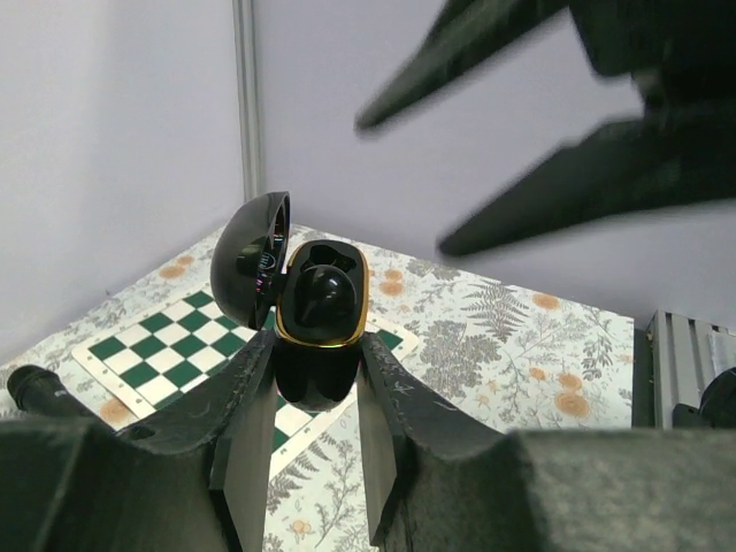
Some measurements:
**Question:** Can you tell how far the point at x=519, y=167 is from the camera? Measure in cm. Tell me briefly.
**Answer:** The z-distance from the camera to the point at x=519, y=167 is 77.3cm.

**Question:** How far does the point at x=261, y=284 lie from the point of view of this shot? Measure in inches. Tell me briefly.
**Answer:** The camera sees the point at x=261, y=284 at a depth of 4.5in.

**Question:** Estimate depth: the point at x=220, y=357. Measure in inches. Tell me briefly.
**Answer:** The point at x=220, y=357 has a depth from the camera of 24.5in.

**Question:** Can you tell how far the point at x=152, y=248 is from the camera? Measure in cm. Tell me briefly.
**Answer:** The range from the camera to the point at x=152, y=248 is 77.9cm.

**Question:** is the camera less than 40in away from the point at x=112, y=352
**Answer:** yes

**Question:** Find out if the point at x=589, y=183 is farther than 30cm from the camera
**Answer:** no

